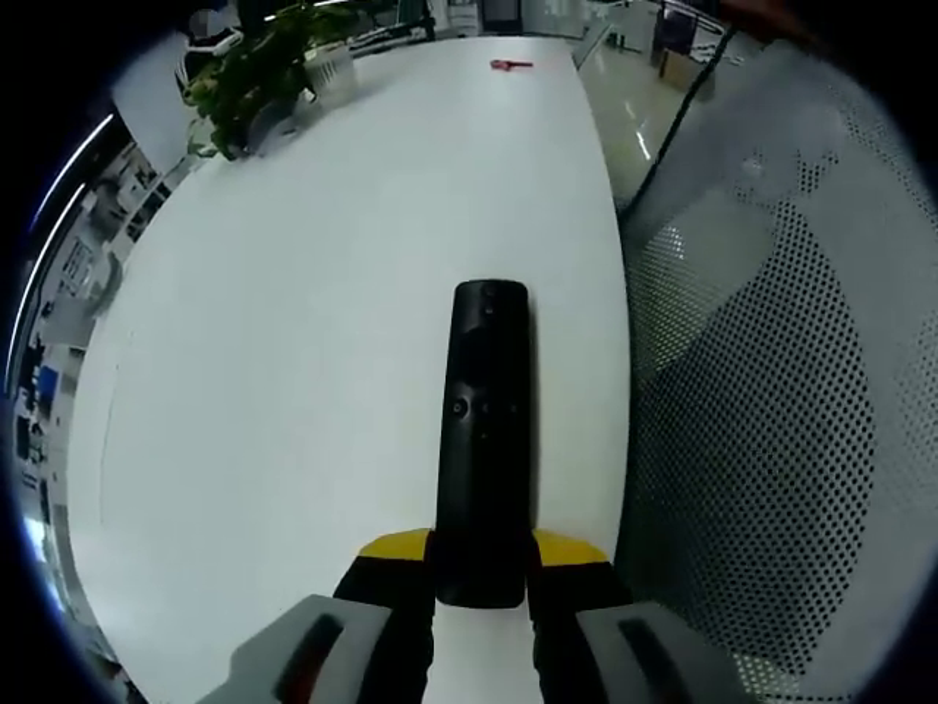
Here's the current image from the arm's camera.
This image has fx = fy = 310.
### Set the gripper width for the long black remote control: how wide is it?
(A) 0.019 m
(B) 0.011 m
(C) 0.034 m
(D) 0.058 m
(C) 0.034 m

